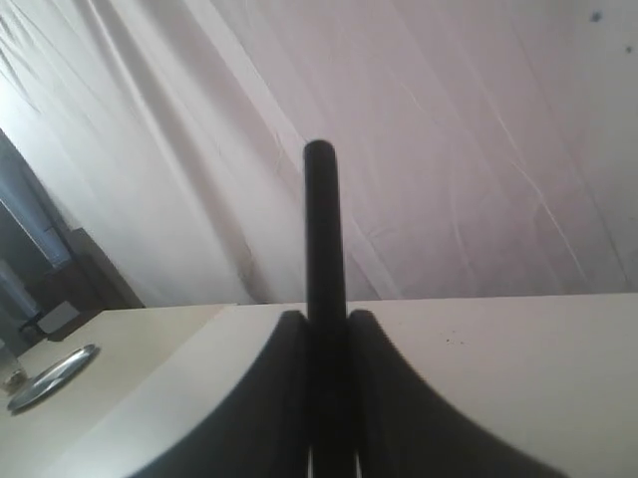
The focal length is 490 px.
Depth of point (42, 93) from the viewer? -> ~58.9 inches
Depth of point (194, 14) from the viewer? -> ~32.0 inches
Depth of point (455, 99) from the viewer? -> ~23.2 inches
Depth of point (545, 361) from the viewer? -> ~18.0 inches
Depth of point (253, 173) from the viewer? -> ~38.1 inches
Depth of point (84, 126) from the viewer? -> ~56.4 inches
